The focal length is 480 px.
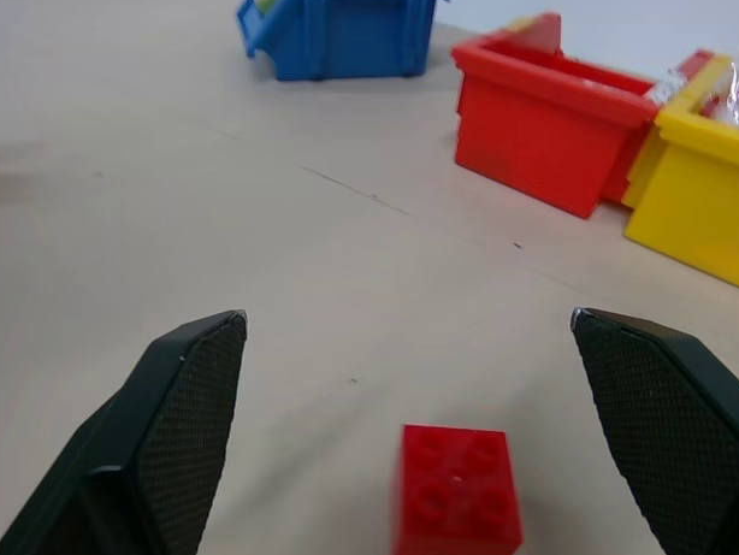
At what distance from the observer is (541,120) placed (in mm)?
283

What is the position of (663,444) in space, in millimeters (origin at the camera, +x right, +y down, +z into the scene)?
(44, 25, 72)

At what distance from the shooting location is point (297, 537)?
0.132 m

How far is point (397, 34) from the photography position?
421 mm

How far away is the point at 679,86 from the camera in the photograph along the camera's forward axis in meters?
0.281

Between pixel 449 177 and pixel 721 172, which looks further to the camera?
pixel 449 177

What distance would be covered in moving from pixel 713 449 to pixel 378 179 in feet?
0.851

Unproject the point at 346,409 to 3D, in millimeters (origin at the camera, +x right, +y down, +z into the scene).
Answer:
(-8, 46, 166)

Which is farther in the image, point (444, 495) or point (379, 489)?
point (379, 489)

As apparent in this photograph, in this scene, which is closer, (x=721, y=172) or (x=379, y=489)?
(x=379, y=489)

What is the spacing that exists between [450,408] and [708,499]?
0.108 m

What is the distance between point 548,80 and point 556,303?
12.9 centimetres

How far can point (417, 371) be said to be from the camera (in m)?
0.181

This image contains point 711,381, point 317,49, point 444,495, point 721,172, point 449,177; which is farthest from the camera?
point 317,49

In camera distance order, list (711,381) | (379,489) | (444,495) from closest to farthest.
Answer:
(711,381)
(444,495)
(379,489)

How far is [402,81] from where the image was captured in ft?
1.430

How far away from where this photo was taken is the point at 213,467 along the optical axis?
0.079 metres

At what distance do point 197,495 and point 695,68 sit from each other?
1.197ft

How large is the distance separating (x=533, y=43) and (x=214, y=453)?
0.380 meters

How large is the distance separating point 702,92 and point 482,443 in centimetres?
25.7

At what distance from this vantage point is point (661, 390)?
7.3 cm

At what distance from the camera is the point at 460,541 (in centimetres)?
10.6

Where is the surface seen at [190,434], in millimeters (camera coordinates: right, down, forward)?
(-26, 23, 70)
